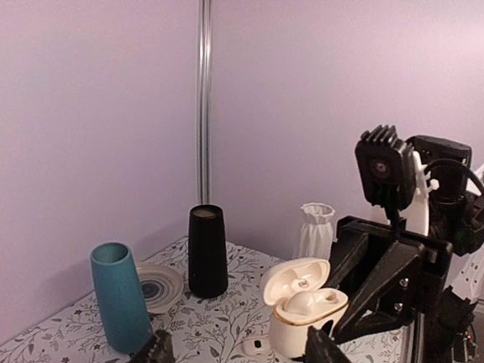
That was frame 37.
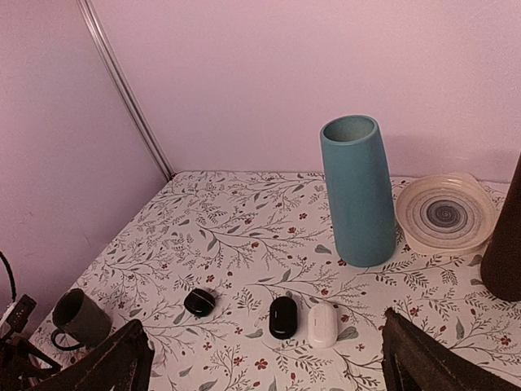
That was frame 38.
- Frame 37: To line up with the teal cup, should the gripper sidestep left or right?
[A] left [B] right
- A
